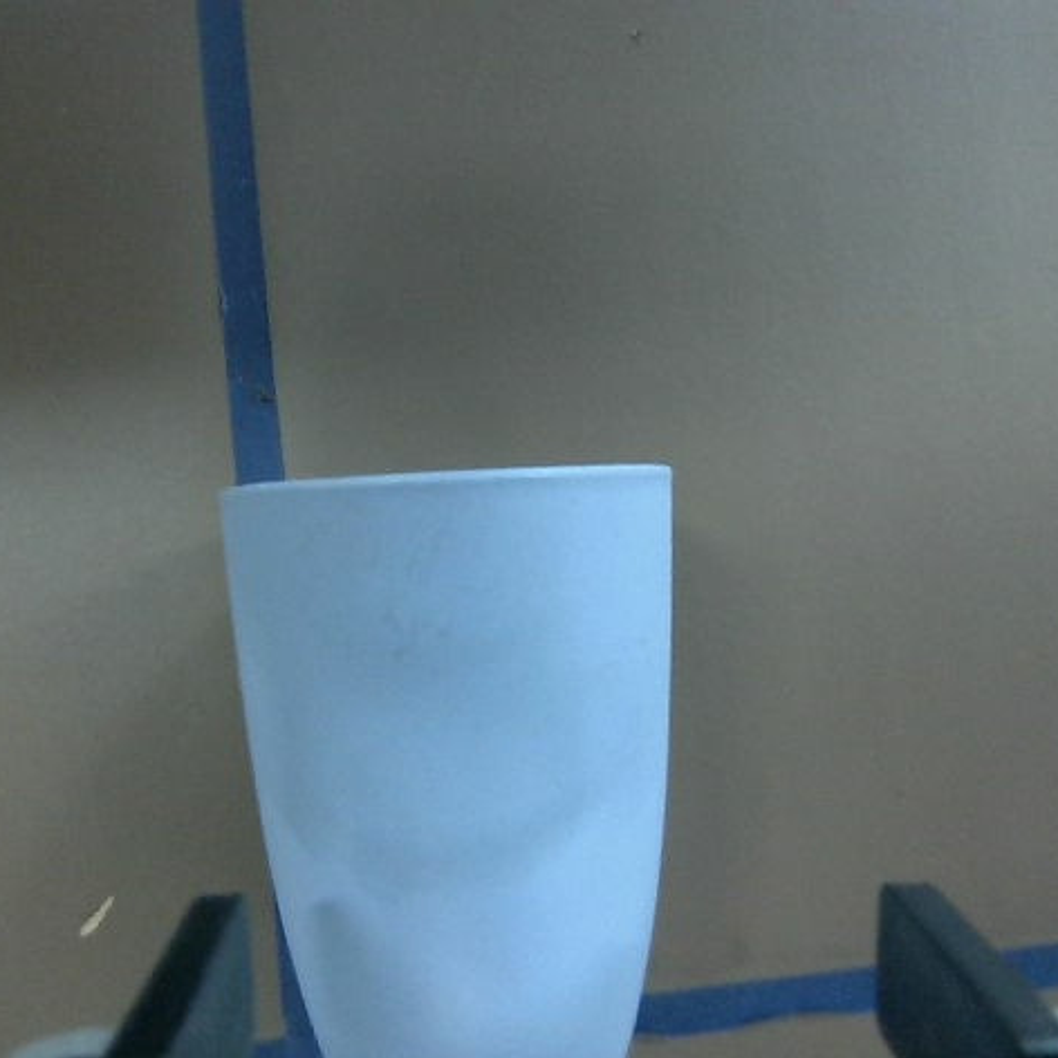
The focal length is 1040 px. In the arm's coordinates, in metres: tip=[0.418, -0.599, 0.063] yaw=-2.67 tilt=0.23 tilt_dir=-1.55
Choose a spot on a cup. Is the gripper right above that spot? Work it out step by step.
Cup: pixel (453, 633)
Where the gripper would land: (553, 910)
Offset right in the picture ≈ -0.016 m
Offset up in the picture ≈ 0.044 m
Picture right, in the arm's axes = (cos(yaw), sin(yaw)) = (cos(-2.67), sin(-2.67)) = (-0.891, -0.454)
Picture up, in the arm's axes = (-sin(yaw), cos(yaw)) = (0.454, -0.891)
Move = offset right × picture right + offset up × picture up = -0.016 × (-0.891, -0.454) + 0.044 × (0.454, -0.891) = (0.034, -0.032) m
Goal = tip + move = (0.418, -0.599) + (0.034, -0.032) = (0.452, -0.631) m
Distance to move = √(0.034² + (-0.032)²) = 0.047 m
Lined up (within 0.02 m)? 0.047 ≥ 0.02, so no
